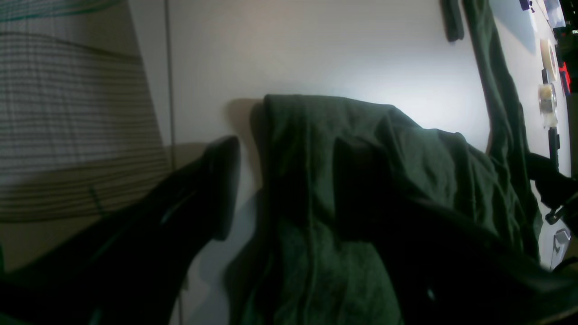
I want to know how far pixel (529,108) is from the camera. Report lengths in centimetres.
The depth is 49.4 cm.
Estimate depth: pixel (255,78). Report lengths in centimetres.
Somewhere near 13.0 cm.
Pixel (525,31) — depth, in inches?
It's about 19.8 in away.
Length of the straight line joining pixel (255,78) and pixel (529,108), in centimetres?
My estimate is 62.4 cm.
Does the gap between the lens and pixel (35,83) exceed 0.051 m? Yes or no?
yes
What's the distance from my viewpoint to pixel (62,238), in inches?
Looks like 3.3 in.
